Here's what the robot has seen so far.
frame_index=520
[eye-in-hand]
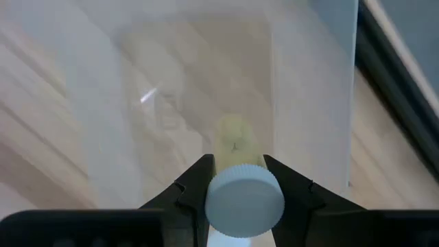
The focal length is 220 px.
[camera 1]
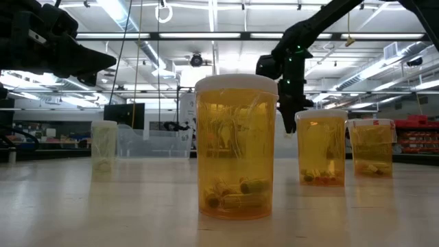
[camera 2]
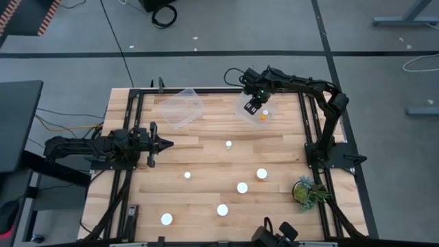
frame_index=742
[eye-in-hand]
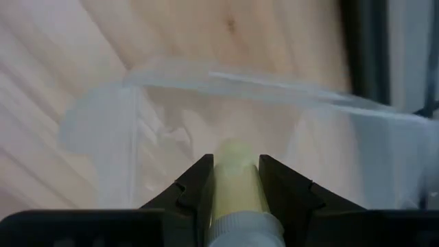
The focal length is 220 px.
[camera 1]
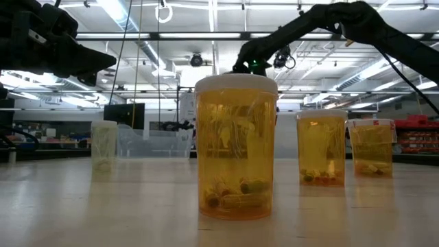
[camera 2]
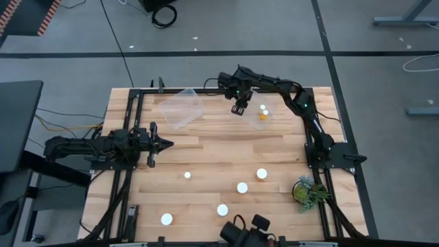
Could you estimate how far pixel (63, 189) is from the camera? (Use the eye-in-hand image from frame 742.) 16.5 centimetres
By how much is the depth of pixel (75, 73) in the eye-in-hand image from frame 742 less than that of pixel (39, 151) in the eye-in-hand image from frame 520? 5.1 centimetres
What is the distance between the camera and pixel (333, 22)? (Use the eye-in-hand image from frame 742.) 15.9 centimetres
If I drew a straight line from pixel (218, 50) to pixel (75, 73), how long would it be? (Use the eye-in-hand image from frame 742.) 8.8 centimetres
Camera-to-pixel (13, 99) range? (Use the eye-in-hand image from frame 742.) 13.0 centimetres
